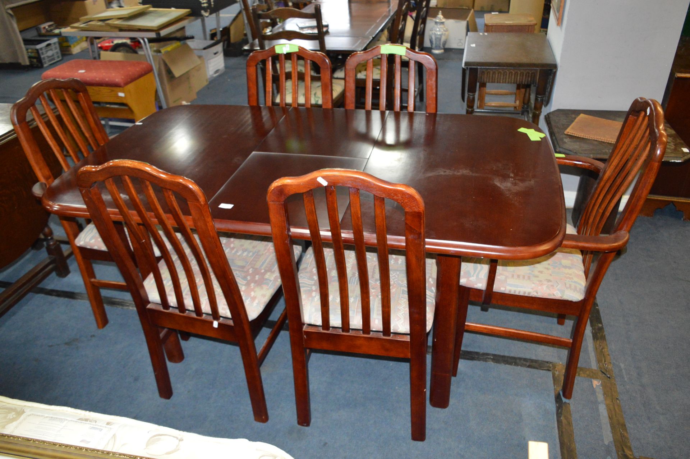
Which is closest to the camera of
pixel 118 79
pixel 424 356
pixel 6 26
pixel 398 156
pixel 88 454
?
pixel 88 454

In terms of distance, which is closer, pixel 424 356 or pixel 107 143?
pixel 424 356

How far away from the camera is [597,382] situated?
1785mm

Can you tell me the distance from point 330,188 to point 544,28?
4.69 m

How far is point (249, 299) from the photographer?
1.54m

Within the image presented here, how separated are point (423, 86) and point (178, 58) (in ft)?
6.64

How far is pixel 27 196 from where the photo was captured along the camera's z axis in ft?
7.09

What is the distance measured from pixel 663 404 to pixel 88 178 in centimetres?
189

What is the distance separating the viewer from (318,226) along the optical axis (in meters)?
1.31

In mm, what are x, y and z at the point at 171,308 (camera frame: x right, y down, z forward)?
(-544, 249, 1596)

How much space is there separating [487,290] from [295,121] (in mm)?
1023

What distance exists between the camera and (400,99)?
2.24 m

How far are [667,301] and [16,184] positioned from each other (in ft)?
8.99

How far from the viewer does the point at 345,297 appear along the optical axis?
4.49 feet

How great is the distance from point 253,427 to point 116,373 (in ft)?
1.97

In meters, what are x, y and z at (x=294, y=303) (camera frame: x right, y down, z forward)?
(-0.14, 0.21, 1.42)

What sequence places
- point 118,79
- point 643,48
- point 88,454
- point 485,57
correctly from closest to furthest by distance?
1. point 88,454
2. point 643,48
3. point 485,57
4. point 118,79

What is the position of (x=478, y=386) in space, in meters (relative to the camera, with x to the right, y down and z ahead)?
(0.47, 0.56, 1.80)

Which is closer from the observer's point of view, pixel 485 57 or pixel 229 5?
pixel 485 57

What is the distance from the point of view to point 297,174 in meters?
1.64

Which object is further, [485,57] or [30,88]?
[485,57]

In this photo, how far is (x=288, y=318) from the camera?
4.72ft

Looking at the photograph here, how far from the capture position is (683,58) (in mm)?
2428
